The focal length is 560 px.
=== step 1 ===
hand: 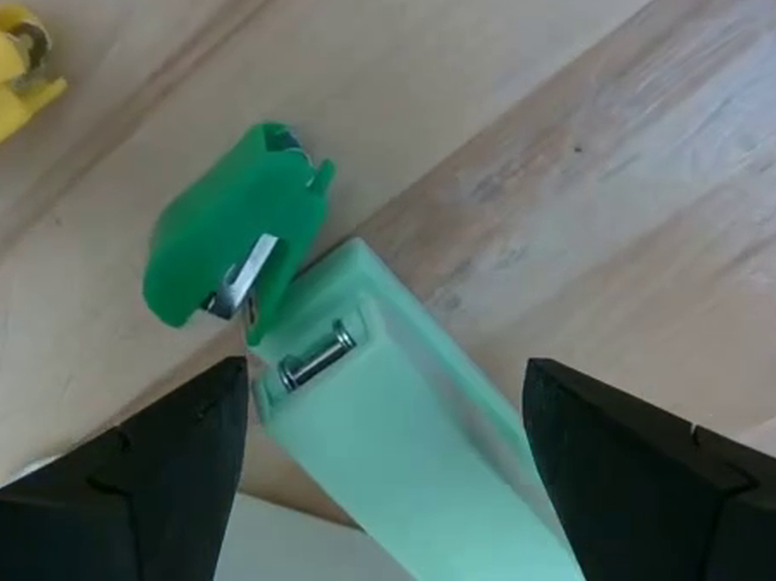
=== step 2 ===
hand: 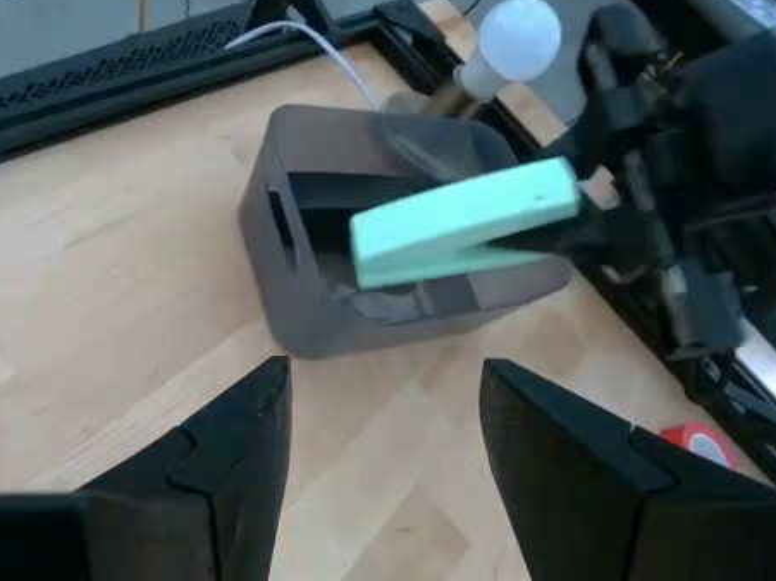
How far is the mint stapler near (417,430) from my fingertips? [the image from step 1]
1.7 cm.
